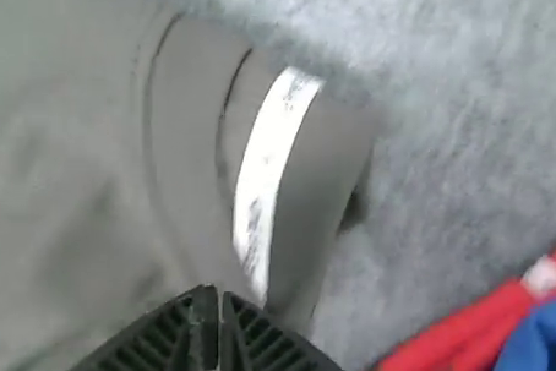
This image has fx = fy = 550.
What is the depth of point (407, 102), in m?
0.16
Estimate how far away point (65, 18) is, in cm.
14.7
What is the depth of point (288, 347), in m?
0.11
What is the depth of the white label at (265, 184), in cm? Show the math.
Physical size ≈ 5.9 cm
Opposite edges: (245, 265), (296, 69)
Size in the image = √((296 - 245)² + (265 - 69)²) = 203 px
Distance from the camera = focal length · physical size / size in the image = 550 · 5.9 / 203 = 16.0 cm
